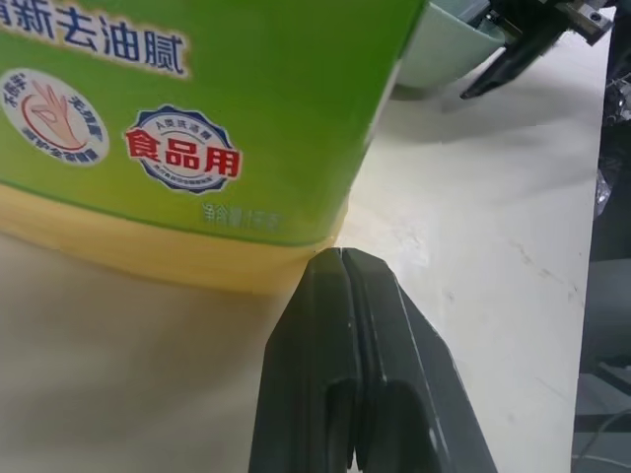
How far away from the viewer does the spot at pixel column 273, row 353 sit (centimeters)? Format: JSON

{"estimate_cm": 6.8}

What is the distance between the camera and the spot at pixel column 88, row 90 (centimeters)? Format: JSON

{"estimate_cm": 7.3}

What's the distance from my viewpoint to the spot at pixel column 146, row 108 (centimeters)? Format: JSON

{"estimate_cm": 7.4}

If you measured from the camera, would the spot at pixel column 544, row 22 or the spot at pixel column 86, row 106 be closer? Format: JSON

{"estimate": "spot at pixel column 86, row 106"}

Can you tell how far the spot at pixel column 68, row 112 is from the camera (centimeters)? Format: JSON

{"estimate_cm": 7.6}

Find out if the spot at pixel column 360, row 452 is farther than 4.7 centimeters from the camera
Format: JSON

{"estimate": true}

